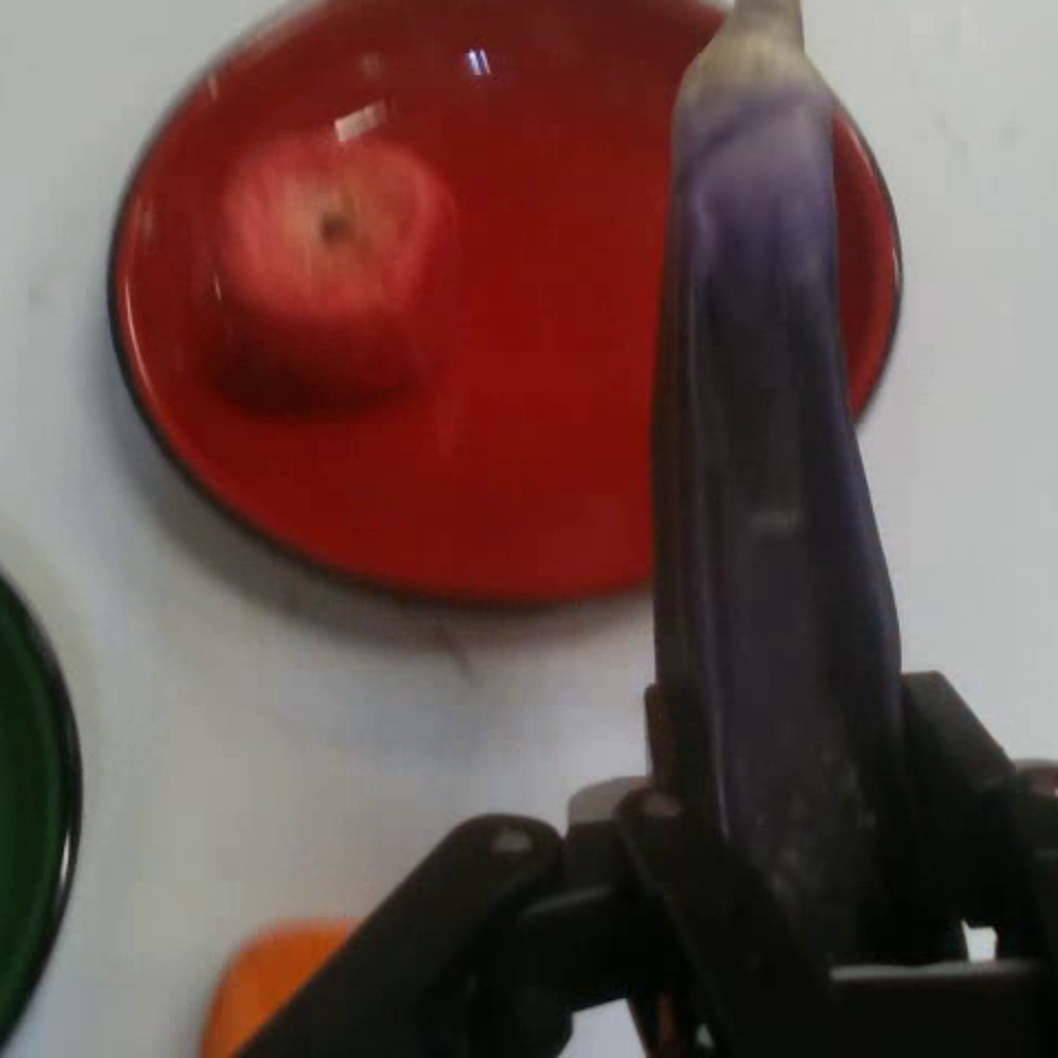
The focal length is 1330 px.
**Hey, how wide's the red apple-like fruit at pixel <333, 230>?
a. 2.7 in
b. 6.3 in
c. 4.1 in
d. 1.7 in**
a. 2.7 in

